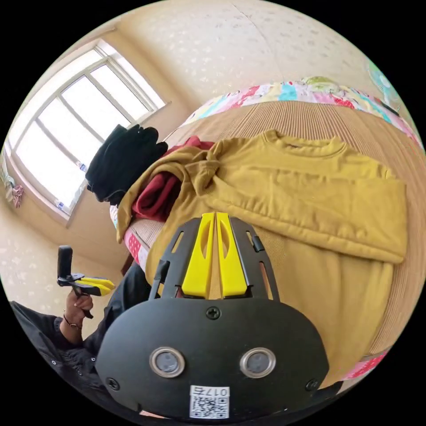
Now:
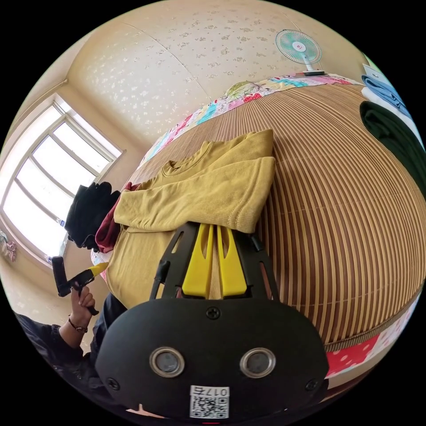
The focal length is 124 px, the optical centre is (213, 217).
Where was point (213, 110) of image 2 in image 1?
[293, 92]
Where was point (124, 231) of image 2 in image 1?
[188, 203]
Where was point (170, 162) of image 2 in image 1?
[273, 132]
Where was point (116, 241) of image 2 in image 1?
[170, 214]
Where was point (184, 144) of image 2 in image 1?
[273, 116]
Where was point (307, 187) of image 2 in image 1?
out of view
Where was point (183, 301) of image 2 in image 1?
on the gripper
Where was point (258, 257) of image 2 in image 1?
on the gripper
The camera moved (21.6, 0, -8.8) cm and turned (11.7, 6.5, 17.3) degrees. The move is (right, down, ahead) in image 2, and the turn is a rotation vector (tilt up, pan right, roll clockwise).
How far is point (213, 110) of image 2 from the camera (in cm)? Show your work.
Match in image 1: (293, 92)
Lens distortion: too large to triangulate
Depth by eye ~ 76.4 cm
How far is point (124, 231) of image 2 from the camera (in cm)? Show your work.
Match in image 1: (188, 203)
Lens distortion: too large to triangulate
Depth by eye ~ 35.7 cm
